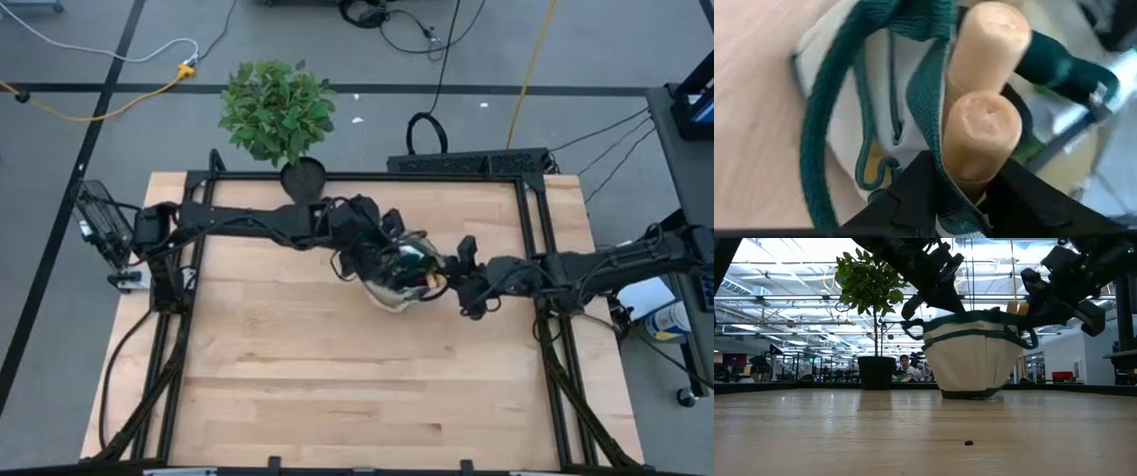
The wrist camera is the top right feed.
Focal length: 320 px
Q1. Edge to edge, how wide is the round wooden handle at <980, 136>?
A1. Maybe 0.7 in.

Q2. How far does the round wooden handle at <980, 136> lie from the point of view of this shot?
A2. Roughly 2.9 in from the viewpoint.

